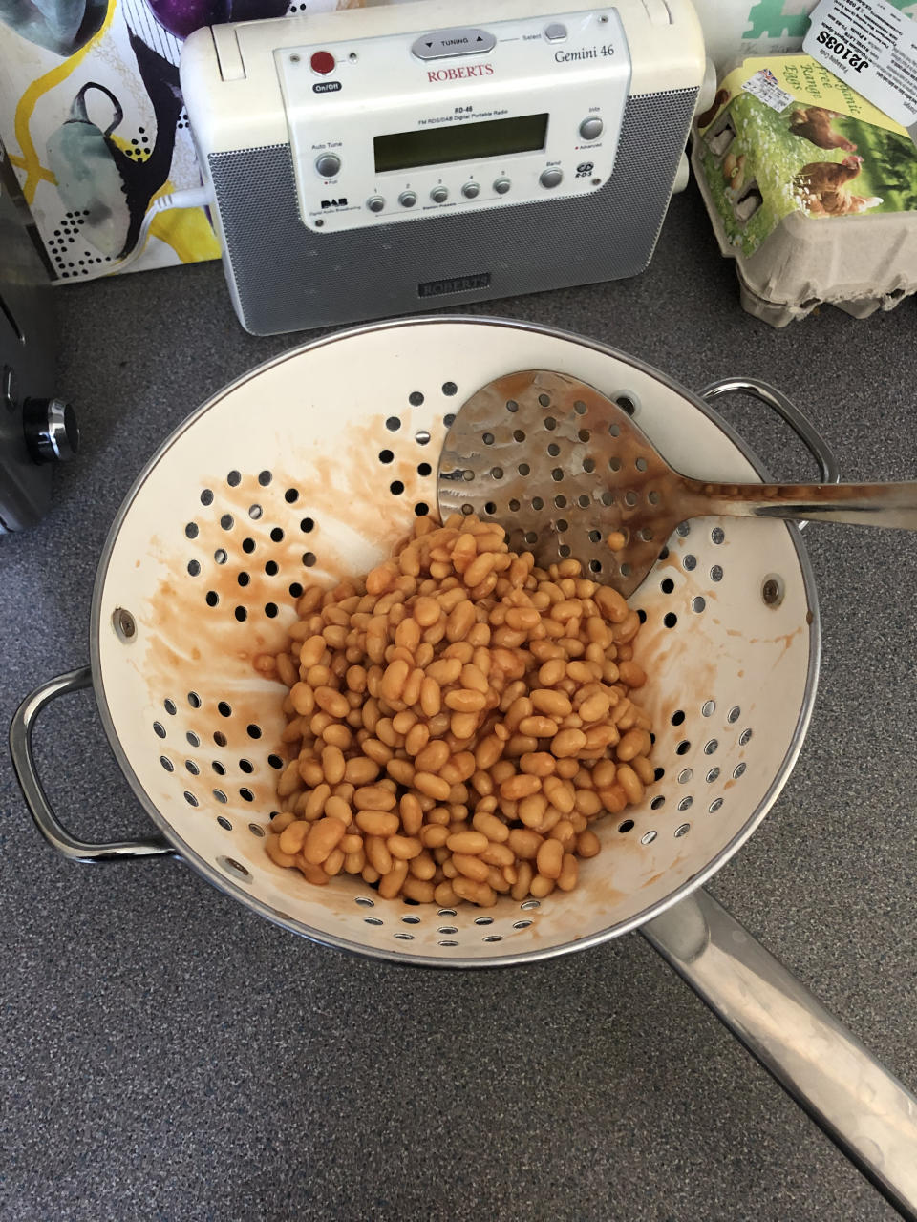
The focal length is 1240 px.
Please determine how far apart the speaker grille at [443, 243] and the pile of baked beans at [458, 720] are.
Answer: 22.8 centimeters
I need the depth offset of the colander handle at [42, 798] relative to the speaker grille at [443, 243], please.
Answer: -15.5 centimeters
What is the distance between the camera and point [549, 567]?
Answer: 51.2 centimeters
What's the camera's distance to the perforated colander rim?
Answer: 37.3 centimeters
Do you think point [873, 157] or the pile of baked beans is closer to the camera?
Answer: the pile of baked beans
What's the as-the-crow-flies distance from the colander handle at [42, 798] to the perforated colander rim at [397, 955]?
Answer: 12.8 centimeters
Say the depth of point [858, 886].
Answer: 50.2 centimeters
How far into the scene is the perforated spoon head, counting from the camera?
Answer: 50.2 centimeters
